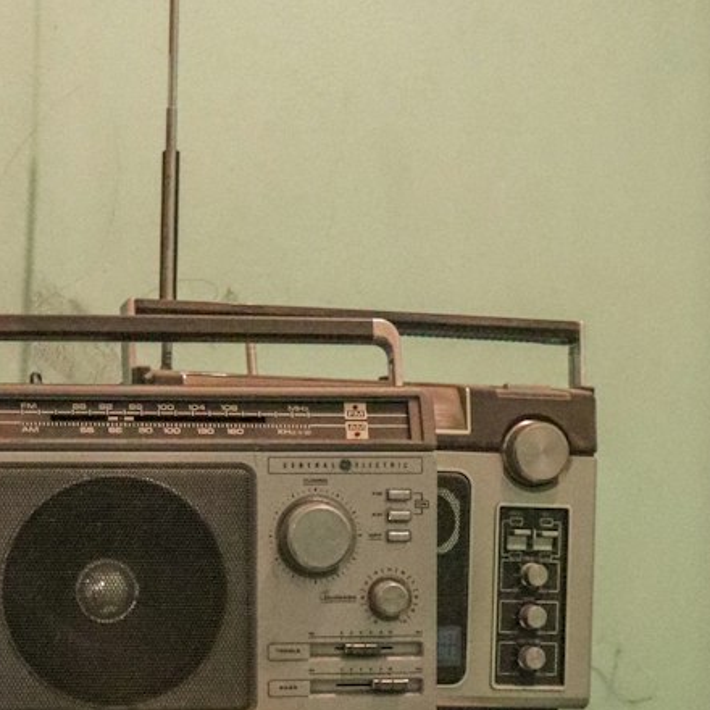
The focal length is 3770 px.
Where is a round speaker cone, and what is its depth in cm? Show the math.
Pixel: (115, 591)
Edges: (97, 705), (136, 475)
Size in the image = √((136 − 97)² + (705 − 475)²) = 233 px
Real size ≈ 14.9 cm
Distance = focal length × real size / size in the image = 3770 × 14.9 / 233 = 241.1 cm
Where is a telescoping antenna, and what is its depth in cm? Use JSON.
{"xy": [168, 113], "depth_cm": 271.8}
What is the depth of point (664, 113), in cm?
331.7
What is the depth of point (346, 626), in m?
2.433
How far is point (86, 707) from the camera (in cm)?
239.6
